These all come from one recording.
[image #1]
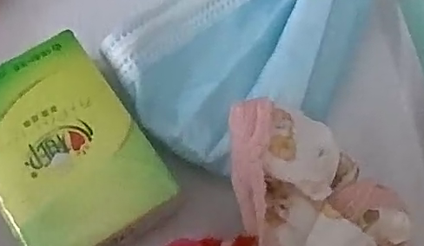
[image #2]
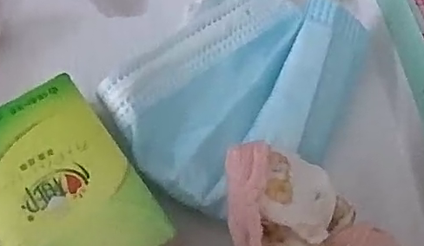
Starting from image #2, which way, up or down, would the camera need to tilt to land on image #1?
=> Down
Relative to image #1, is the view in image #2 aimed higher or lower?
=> Higher
